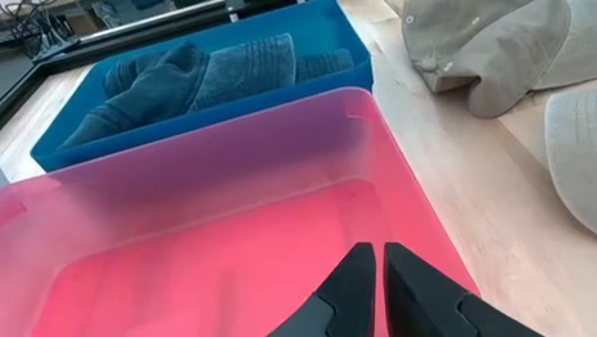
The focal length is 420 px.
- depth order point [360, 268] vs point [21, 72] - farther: point [21, 72]
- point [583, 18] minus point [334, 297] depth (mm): 248
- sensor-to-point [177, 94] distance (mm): 341
